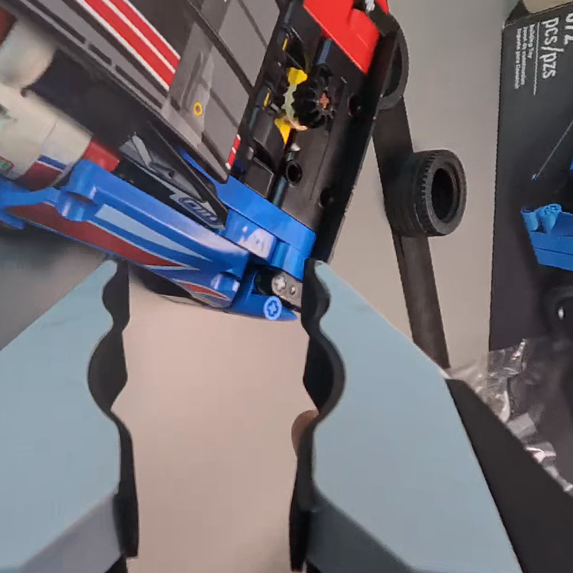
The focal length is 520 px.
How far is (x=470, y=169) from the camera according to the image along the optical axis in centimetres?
33.6

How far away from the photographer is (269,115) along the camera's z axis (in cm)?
14.1

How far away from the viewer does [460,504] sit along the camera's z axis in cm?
7.2

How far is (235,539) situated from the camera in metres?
0.215

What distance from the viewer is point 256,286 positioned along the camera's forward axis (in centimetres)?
15.6
